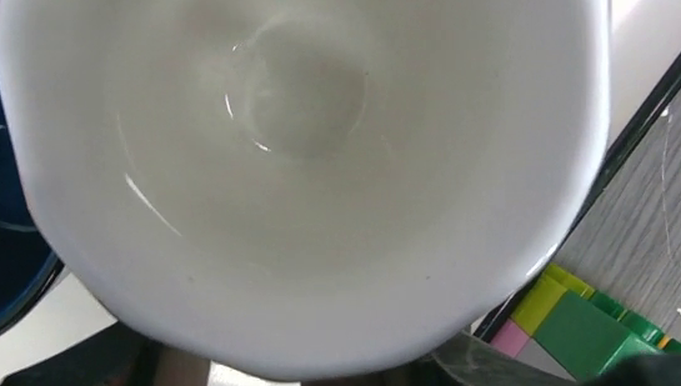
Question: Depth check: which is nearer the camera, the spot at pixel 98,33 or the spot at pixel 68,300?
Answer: spot at pixel 98,33

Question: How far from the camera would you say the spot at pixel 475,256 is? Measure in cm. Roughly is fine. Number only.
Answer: 8

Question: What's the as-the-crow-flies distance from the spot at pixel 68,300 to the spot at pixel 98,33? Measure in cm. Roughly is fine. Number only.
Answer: 14

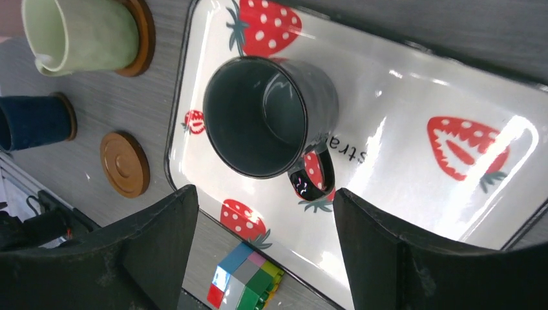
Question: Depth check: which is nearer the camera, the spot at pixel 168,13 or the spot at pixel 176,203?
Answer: spot at pixel 176,203

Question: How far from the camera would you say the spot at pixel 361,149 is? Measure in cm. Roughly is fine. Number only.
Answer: 26

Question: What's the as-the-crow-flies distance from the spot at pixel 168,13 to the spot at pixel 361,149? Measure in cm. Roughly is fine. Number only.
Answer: 27

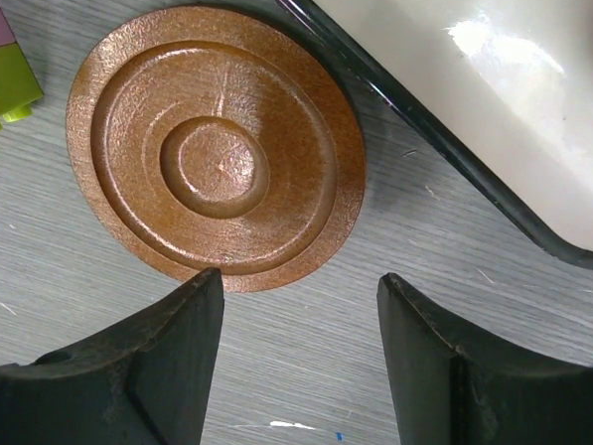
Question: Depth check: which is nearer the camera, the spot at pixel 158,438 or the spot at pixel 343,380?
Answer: spot at pixel 158,438

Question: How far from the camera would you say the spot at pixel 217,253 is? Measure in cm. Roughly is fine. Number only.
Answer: 18

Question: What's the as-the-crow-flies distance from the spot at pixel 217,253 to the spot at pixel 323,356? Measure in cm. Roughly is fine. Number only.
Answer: 8

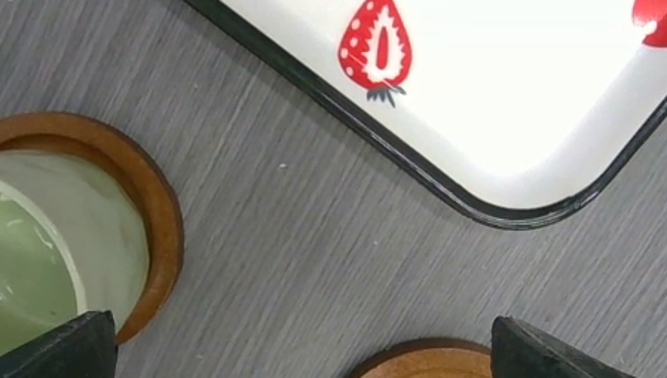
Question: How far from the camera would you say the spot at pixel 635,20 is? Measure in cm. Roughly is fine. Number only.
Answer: 27

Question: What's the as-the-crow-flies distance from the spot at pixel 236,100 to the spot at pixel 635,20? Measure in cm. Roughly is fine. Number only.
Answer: 17

